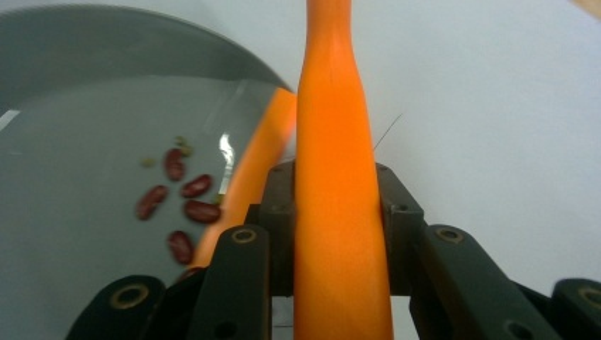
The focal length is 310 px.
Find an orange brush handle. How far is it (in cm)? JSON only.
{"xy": [340, 271], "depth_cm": 7.3}
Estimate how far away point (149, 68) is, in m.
0.182
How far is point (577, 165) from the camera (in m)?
0.167
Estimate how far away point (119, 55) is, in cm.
17.8
